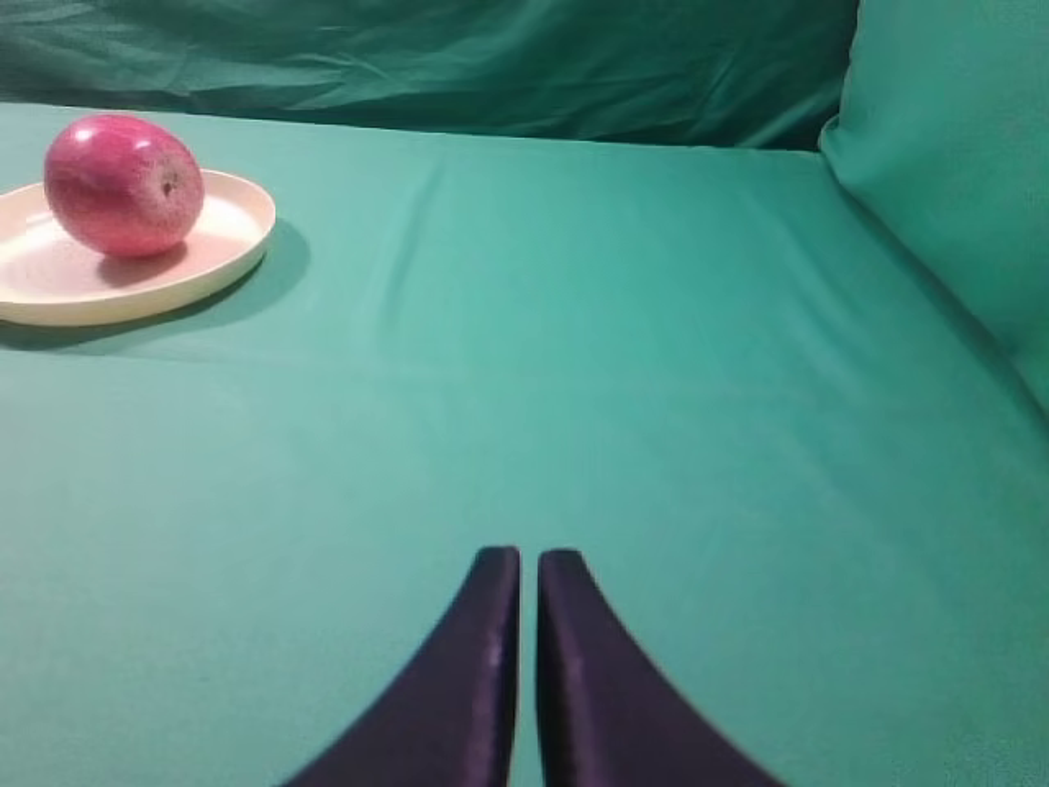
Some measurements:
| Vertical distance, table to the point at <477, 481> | 0.0 inches. |
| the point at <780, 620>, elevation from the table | 0.0 inches. |
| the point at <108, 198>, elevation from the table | 2.1 inches. |
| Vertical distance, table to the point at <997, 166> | 3.4 inches. |
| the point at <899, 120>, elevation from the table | 2.7 inches. |
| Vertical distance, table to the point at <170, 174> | 2.2 inches. |
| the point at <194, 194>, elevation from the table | 1.6 inches. |
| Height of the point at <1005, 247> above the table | 2.2 inches. |
